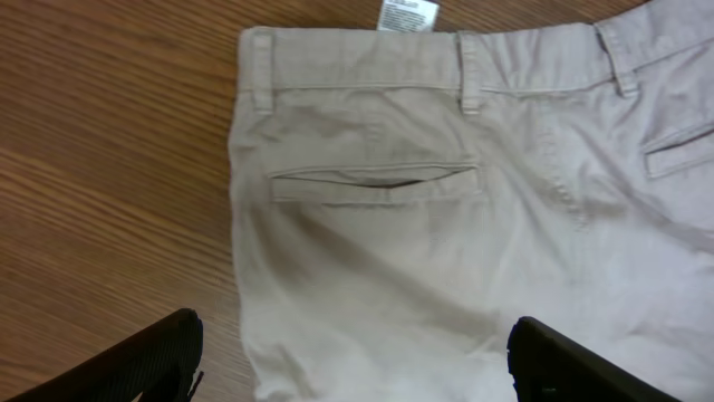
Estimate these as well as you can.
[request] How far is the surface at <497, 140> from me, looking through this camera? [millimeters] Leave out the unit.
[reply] 261
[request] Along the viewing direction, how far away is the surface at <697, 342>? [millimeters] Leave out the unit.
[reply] 289
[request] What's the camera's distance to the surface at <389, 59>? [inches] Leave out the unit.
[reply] 9.9
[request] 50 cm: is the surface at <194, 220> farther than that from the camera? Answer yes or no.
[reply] No
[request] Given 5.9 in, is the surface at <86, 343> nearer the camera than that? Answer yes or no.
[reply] No
